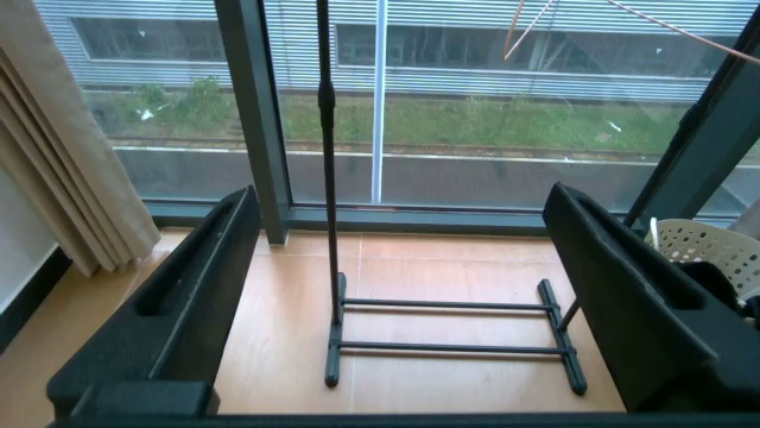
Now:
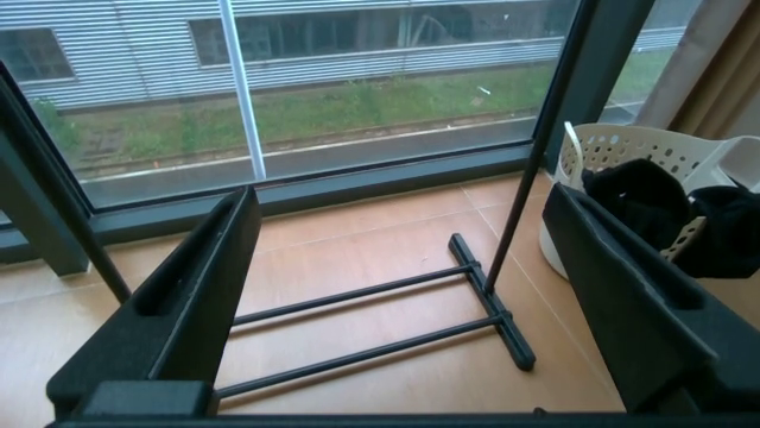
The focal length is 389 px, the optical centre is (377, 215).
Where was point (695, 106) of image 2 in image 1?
out of view
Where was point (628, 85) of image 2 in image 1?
out of view
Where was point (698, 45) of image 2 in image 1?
out of view
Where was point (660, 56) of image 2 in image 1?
out of view
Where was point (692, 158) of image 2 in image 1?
out of view
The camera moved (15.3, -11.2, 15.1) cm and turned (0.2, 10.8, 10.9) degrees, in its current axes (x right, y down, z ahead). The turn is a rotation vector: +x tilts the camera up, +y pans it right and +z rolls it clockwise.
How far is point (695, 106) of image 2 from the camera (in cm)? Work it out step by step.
Match in image 1: out of view, so can't triangulate
Depth ≈ 120.7 cm
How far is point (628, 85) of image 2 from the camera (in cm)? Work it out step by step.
Match in image 1: out of view, so can't triangulate
Depth ≈ 132.1 cm
